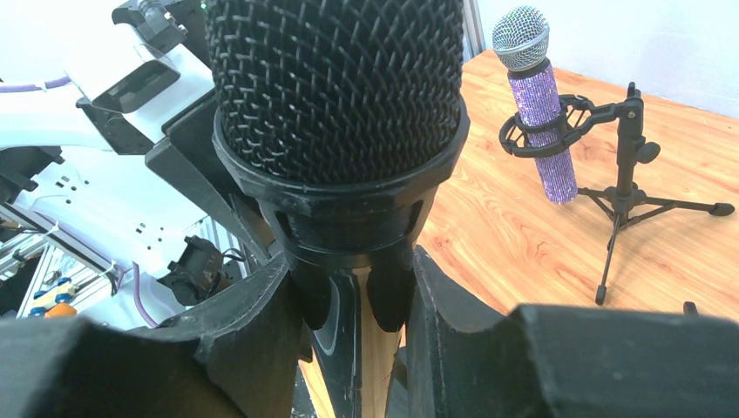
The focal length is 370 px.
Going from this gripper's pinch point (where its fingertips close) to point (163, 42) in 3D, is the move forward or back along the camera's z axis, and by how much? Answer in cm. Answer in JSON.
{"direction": "forward", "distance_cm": 4.8}

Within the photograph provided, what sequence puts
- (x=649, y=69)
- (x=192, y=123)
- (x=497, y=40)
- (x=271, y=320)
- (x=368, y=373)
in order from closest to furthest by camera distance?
(x=271, y=320) < (x=368, y=373) < (x=192, y=123) < (x=497, y=40) < (x=649, y=69)

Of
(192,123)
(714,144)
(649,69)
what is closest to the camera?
(192,123)

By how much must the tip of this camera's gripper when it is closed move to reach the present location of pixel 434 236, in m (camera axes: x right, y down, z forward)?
(0.114, 0.029, 0.443)

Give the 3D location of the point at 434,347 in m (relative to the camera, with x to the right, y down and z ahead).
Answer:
(0.012, 0.024, 0.064)

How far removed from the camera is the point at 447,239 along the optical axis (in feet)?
1.901

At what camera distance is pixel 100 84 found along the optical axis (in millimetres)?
192

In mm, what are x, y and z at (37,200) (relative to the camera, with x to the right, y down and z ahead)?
(-407, -8, 458)

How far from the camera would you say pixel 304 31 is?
0.065m

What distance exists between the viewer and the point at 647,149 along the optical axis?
361mm

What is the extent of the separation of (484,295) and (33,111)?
533 mm

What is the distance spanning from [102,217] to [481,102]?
0.703 m

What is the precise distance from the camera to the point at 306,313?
0.409 ft

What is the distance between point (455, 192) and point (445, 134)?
56.8 cm

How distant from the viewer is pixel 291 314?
0.114 m

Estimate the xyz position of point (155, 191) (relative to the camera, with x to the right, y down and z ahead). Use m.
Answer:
(-0.454, -0.034, 0.803)

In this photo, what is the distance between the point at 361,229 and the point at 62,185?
541 millimetres

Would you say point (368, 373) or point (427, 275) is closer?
point (427, 275)

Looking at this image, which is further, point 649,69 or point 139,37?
point 649,69

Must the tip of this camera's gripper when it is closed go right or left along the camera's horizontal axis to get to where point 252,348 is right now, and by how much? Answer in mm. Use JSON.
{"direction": "left", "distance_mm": 18}

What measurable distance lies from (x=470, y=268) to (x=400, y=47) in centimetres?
49.5

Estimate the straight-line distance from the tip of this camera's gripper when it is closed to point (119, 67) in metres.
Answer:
0.156

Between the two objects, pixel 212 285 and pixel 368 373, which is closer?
pixel 368 373

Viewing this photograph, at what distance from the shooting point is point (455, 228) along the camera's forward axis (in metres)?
0.586

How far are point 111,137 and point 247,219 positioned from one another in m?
0.186

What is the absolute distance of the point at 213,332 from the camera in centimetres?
6.4

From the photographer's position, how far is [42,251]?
1.146m
